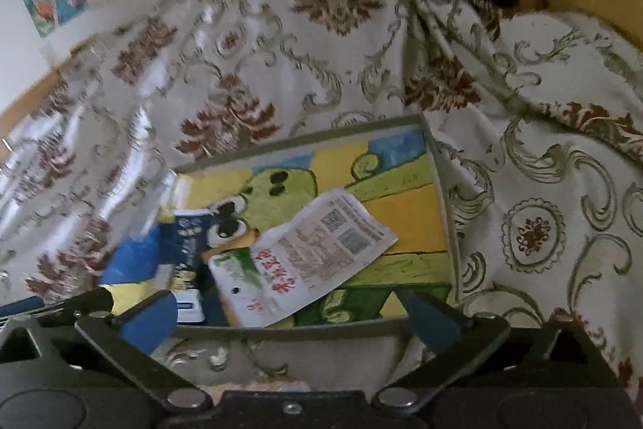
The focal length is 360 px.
Which side of the frame should the arm head for if it wants to avoid the blue packet located at (188,241): left or right?
A: left
B: right
-> B: right
Suppose the white packet located at (327,235) was accidentally set down in the blue packet located at (188,241)'s spot. To return it, should it go left or right in this view?
A: right
B: left
-> A: right
